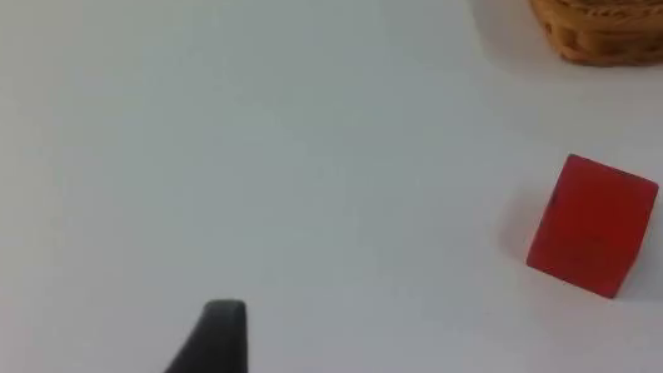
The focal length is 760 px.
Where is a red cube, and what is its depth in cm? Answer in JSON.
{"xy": [586, 244], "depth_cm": 40.0}
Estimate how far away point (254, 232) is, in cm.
46.7
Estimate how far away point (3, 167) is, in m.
0.52
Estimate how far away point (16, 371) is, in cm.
42.1
